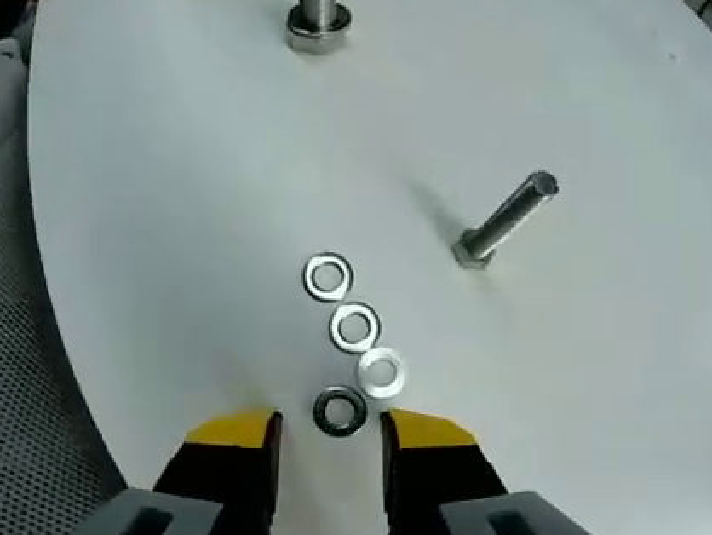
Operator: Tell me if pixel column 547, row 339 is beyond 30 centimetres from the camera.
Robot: No.
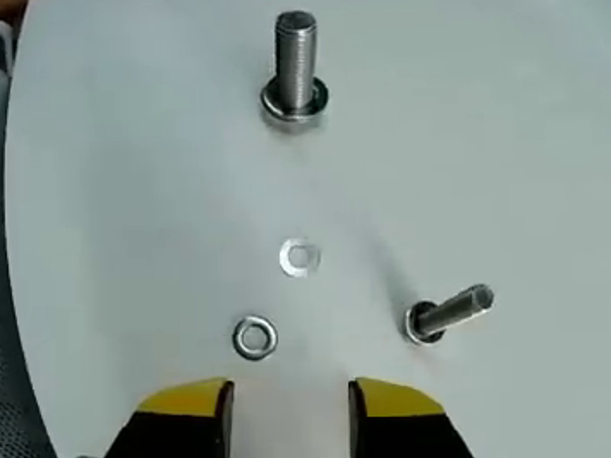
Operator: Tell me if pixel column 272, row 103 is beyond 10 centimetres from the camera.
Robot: Yes.
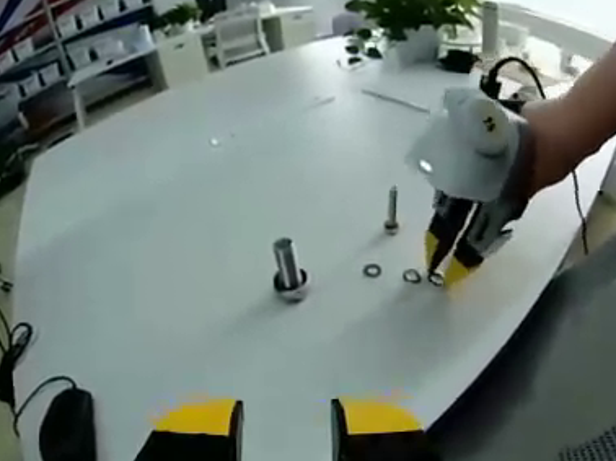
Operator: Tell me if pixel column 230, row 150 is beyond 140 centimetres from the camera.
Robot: No.
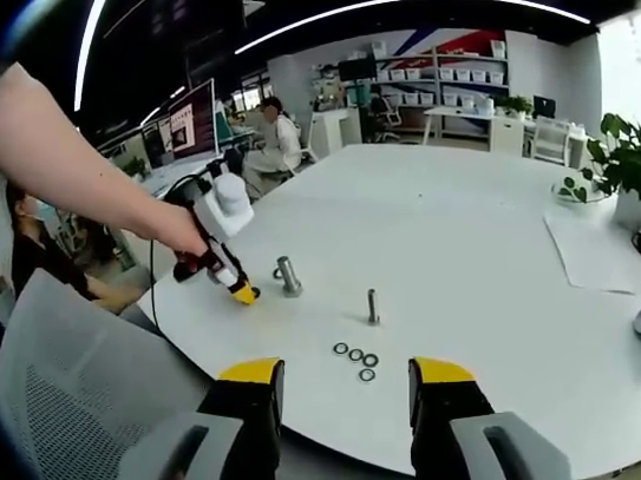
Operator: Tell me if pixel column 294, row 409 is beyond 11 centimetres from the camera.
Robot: Yes.
